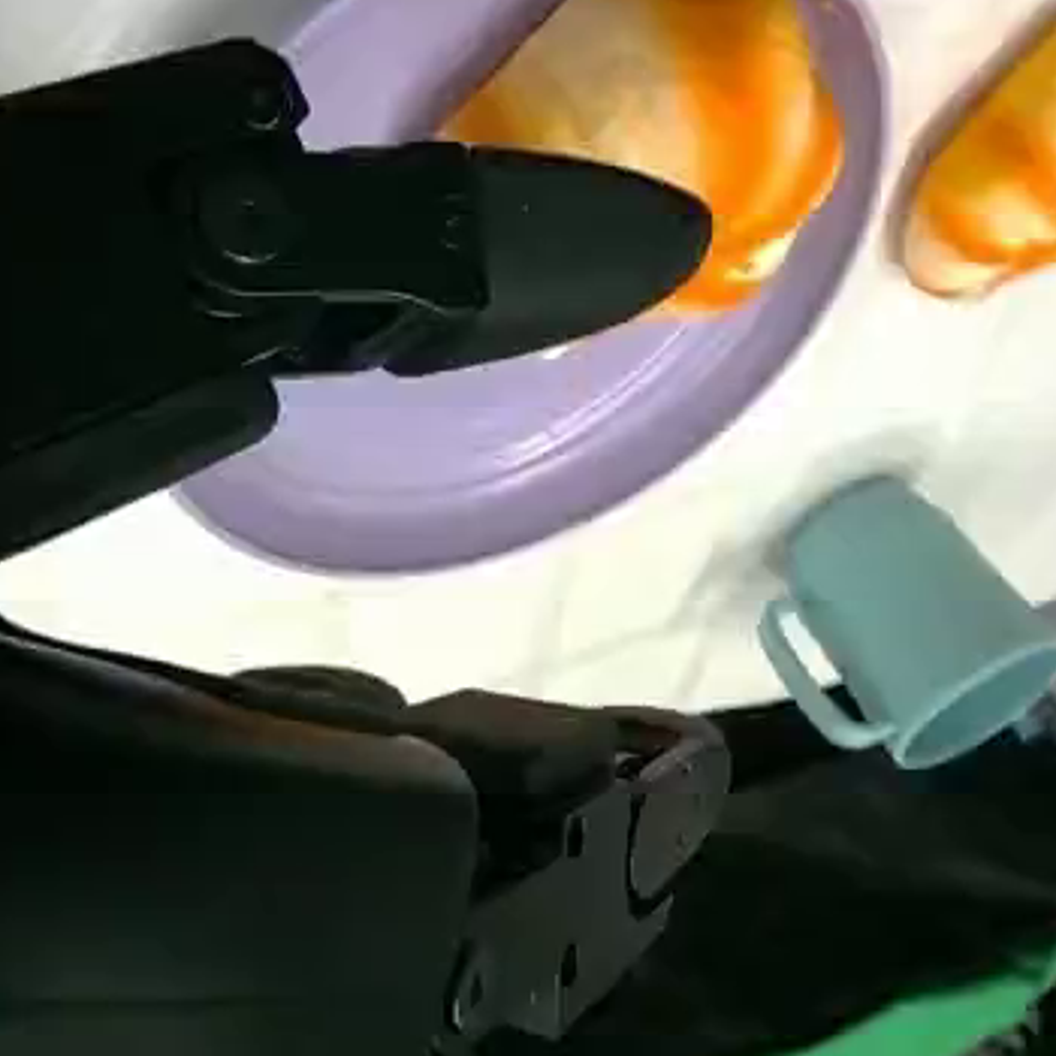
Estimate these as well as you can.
### Tell me the width of the mug located at (933, 641) in the real world.
111 mm

### How far does the mug located at (933, 641) lie from the point of view of this shot?
431 mm

